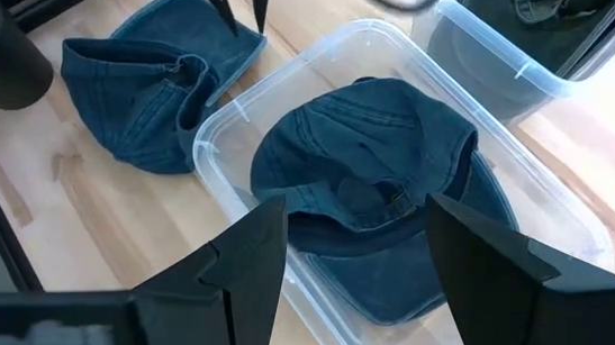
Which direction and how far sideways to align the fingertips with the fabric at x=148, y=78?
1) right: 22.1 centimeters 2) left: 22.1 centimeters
2)
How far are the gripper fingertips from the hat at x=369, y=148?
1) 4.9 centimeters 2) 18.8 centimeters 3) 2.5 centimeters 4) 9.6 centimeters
2)
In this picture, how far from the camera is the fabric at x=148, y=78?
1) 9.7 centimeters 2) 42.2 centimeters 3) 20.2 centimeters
2)
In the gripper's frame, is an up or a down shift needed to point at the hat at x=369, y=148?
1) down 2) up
1)
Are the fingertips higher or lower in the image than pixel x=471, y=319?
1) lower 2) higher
2)
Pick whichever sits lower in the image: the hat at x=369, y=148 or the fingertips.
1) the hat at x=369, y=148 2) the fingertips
2)
